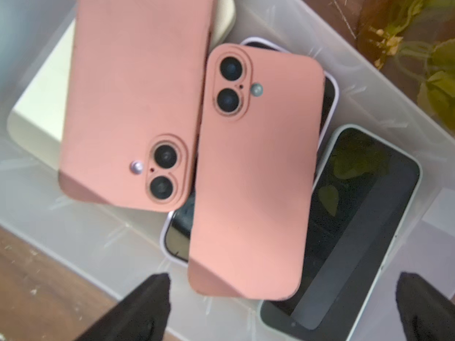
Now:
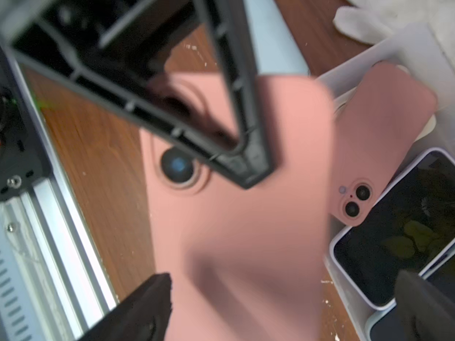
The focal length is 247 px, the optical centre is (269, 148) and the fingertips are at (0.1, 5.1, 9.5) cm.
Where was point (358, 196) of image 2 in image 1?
[161, 166]
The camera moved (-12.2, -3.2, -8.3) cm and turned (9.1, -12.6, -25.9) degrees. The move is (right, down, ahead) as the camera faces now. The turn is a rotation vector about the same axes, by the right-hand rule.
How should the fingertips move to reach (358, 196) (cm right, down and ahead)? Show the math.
Match in image 1: (161, 166)
Lens distortion: small
With the camera's turn undone = (161, 166) rotated by (-9.1, 12.6, 25.9) degrees = (213, 167)
Shift in x = 213 - 358 = -145 px
Pixels from centre = 213 - 269 = -56 px
Depth = (focal length · move right - pixels from centre · move ahead) / shift = (247 · (-12.2) - (-56) · (-8.3)) / (-145) = (-3013.4 - 464.8) / (-145) = -3478.2 / (-145) = 24.0 cm
Right of the camera ≈ 8.7 cm
Down from the camera ≈ 4.4 cm
From the fingertips = (right, down, depth) - fingertips = (8.7, 4.4, 24.0) - (0.1, 5.1, 9.5) = (8.6, -0.7, 14.5) cm
Between the fingers? no
